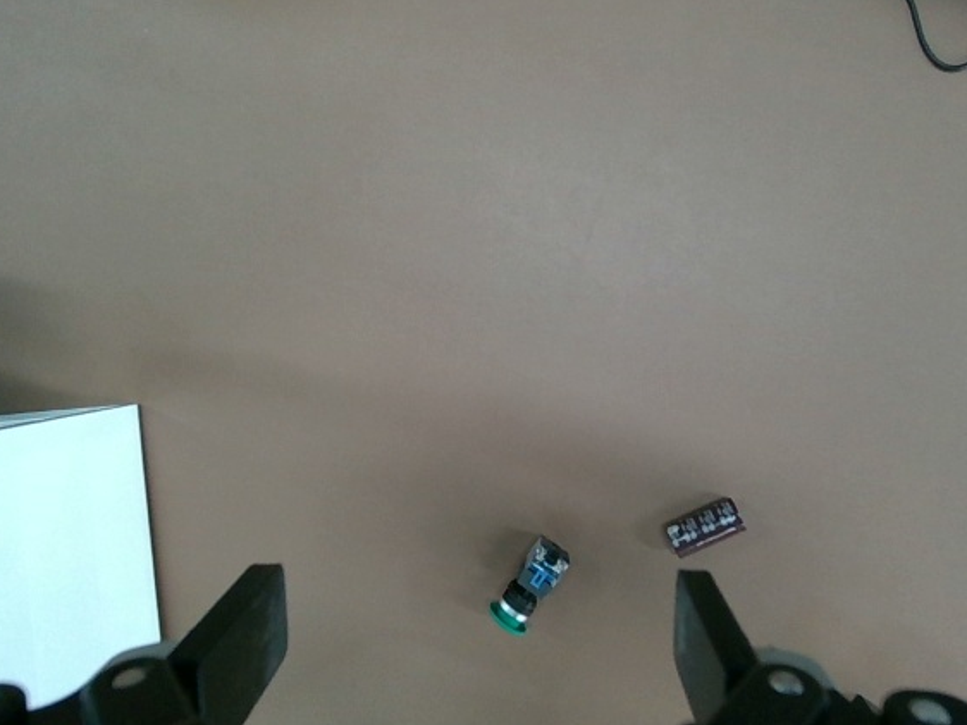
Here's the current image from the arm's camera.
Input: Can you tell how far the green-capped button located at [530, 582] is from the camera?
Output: roughly 560 millimeters
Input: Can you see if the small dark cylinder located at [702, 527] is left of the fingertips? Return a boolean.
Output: false
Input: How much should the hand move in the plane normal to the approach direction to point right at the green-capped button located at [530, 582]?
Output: right: 14 millimeters, down: 186 millimeters
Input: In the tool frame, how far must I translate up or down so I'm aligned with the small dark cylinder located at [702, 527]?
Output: down: 139 millimeters
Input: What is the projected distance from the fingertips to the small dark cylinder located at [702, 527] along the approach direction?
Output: roughly 378 millimeters
